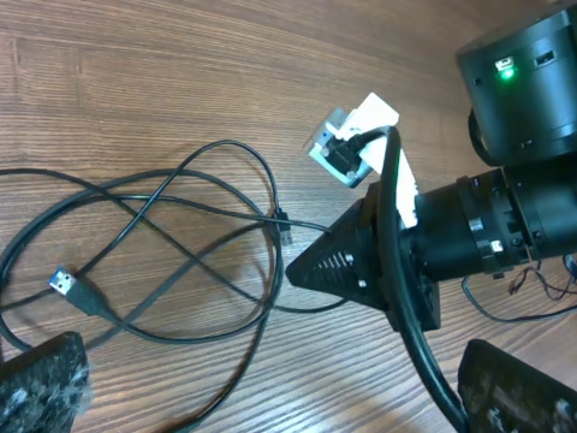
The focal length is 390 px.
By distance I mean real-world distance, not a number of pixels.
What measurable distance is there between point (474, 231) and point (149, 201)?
21.6 centimetres

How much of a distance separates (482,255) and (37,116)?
28.8 centimetres

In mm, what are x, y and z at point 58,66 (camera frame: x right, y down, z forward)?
(-158, -103, 260)

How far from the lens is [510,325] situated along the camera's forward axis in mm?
594

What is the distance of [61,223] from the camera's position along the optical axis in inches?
9.90

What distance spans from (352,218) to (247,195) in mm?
120

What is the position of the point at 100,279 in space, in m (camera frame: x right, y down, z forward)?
(-0.129, 0.043, 0.262)

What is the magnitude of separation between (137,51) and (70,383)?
27.5cm

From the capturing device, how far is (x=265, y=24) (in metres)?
0.373

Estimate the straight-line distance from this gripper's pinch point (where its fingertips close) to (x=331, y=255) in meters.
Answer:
0.166

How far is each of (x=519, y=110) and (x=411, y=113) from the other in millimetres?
335

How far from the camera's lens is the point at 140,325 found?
0.900 ft

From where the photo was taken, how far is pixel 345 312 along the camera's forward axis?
394 millimetres

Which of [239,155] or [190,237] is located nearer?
[190,237]

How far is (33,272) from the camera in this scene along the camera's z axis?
0.239m

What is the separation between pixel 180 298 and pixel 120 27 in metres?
0.211

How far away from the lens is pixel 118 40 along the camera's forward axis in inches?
11.30

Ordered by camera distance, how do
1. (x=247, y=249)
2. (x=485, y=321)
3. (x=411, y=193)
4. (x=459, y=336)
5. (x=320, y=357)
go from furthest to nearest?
(x=485, y=321) > (x=459, y=336) > (x=320, y=357) > (x=247, y=249) > (x=411, y=193)

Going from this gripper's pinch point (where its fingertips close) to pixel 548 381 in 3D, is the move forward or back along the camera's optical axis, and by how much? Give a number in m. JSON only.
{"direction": "back", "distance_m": 0.025}

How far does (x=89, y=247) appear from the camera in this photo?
0.852 ft

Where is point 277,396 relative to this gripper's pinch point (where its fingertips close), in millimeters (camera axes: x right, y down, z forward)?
(-7, 122, 241)

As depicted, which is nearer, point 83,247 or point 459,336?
point 83,247

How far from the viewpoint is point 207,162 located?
0.320 metres

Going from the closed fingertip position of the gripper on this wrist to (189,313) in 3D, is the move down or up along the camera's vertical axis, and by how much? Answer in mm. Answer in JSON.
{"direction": "down", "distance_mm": 40}

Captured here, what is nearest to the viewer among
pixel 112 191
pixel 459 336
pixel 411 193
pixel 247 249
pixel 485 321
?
pixel 411 193

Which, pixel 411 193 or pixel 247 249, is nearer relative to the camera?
pixel 411 193

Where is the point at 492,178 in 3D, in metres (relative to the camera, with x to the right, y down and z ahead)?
(0.113, -0.021, 0.218)
